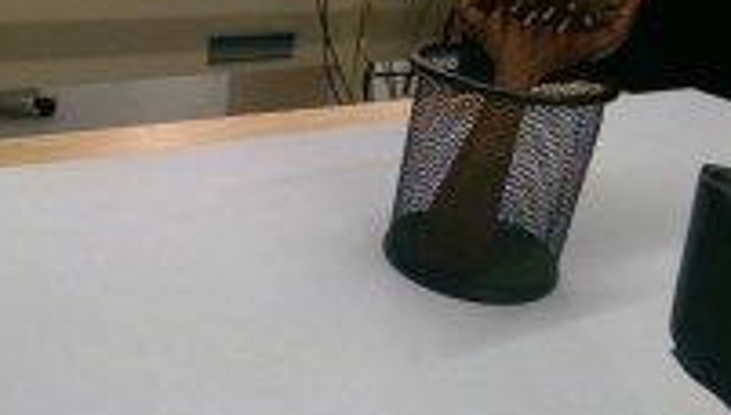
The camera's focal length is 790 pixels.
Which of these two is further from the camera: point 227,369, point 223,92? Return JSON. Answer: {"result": "point 223,92"}
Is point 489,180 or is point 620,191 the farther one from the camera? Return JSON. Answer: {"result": "point 620,191"}
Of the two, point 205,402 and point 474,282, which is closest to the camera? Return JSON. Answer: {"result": "point 205,402"}
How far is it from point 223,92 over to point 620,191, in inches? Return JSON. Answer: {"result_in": 81.5}
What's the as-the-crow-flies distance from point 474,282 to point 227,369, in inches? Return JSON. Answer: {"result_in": 4.9}
